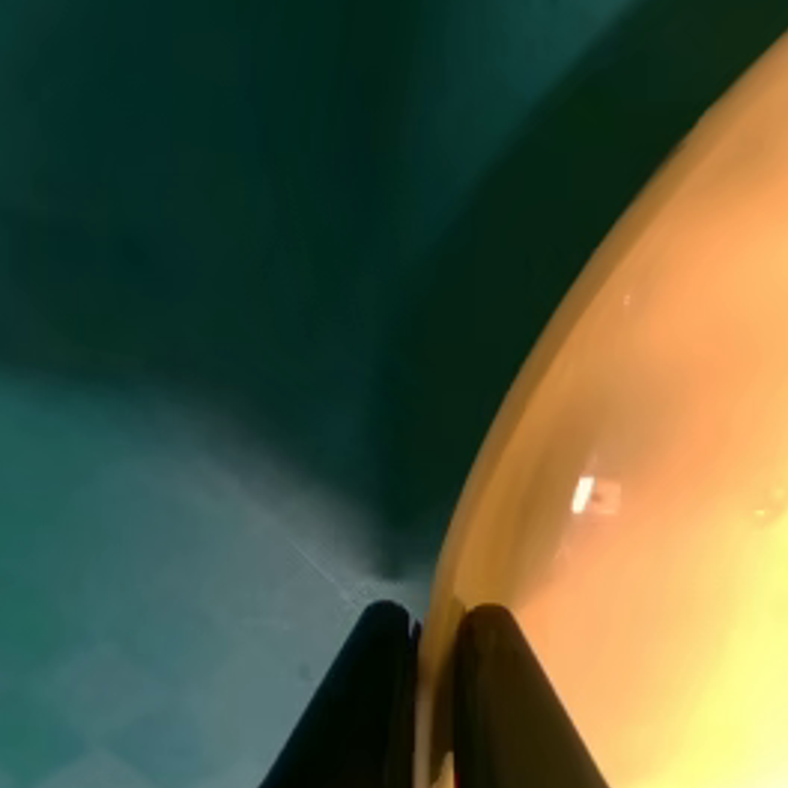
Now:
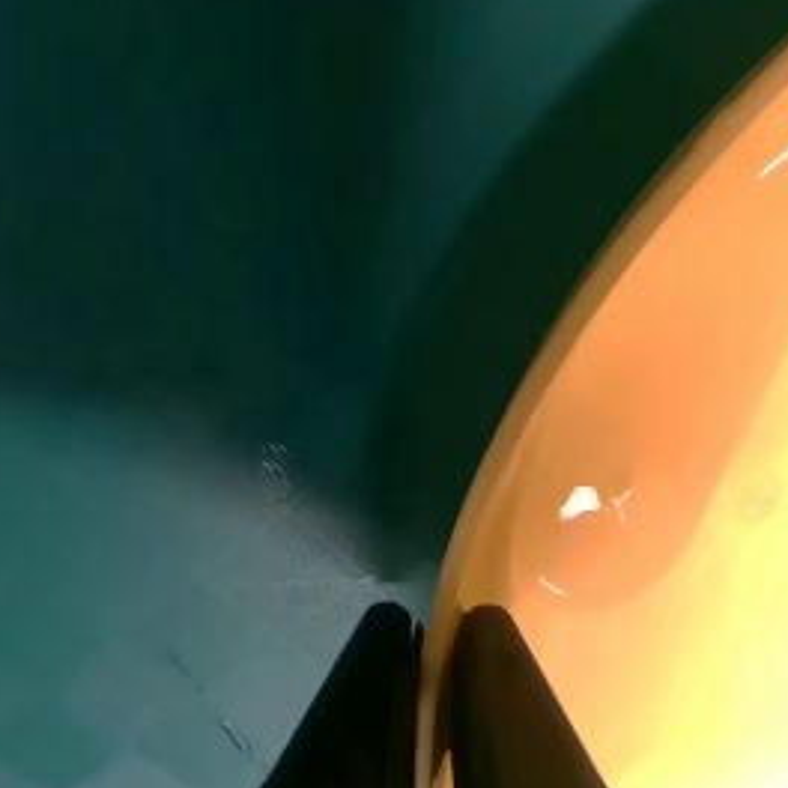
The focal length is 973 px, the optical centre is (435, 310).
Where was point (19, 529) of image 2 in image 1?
[178, 541]
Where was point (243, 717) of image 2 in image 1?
hidden
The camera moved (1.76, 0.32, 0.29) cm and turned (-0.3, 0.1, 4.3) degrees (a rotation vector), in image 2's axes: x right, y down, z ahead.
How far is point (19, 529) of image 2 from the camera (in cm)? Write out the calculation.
In image 1: (178, 541)
Lens distortion: small
With the camera's turn undone = (178, 541) rotated by (0.3, -0.1, -4.3) degrees = (194, 554)
Shift in x = 194 - 19 = 175 px
Pixels from centre = 194 - 435 = -241 px
Depth = (focal length * move right - pixels from centre * move ahead) / shift = (973 * 1.76 - (-241) * 0.29) / 175 = (1712.48 - (-69.89)) / 175 = 1782.37 / 175 = 10.2 cm
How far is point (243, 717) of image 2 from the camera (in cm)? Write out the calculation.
In image 1: hidden, so can't triangulate
Depth by eye ~ 11.4 cm
